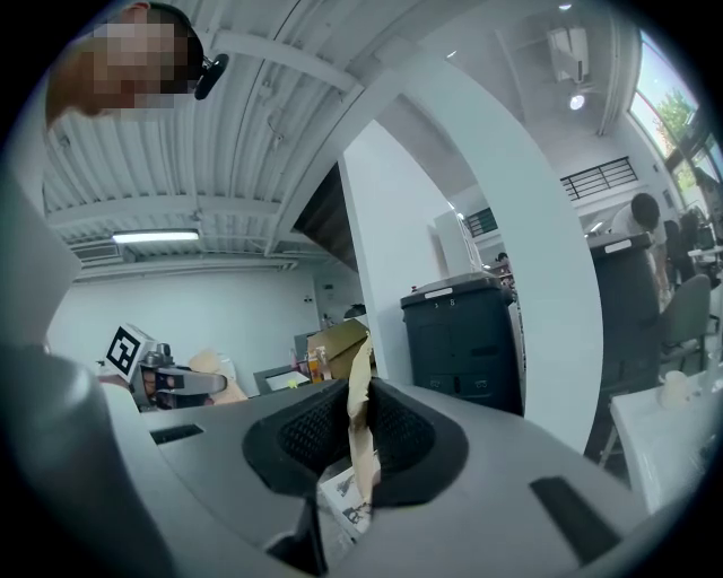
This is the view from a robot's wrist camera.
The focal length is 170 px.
Give the depth of pixel (x=364, y=163) relative to the camera. Measure in metres.
approximately 1.50 m

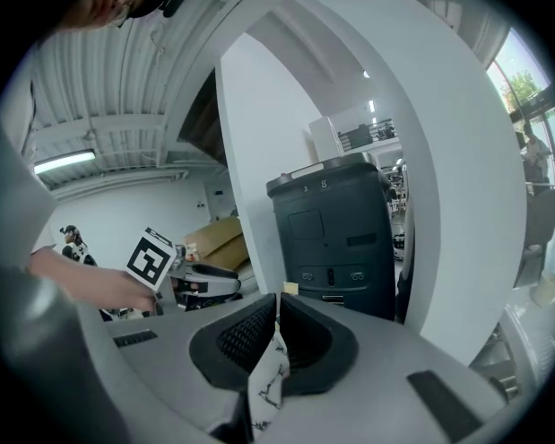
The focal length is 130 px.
Give the depth of pixel (x=182, y=225) relative to the camera. Measure in metres.
approximately 2.88 m

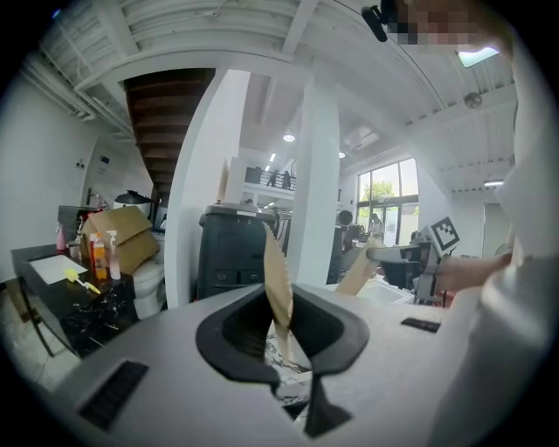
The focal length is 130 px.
Give the depth of pixel (x=251, y=154) relative to the camera. Measure in metres.
approximately 4.64 m

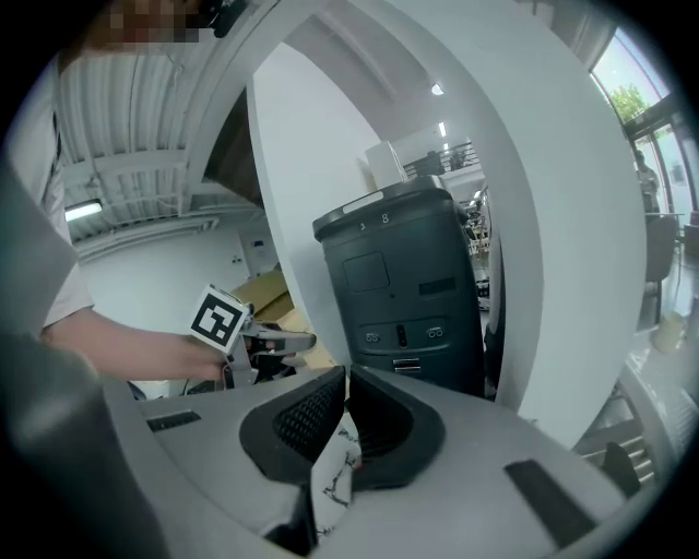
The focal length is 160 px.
Give the depth of pixel (x=218, y=299) relative to the camera. Measure in metres.
approximately 0.18 m

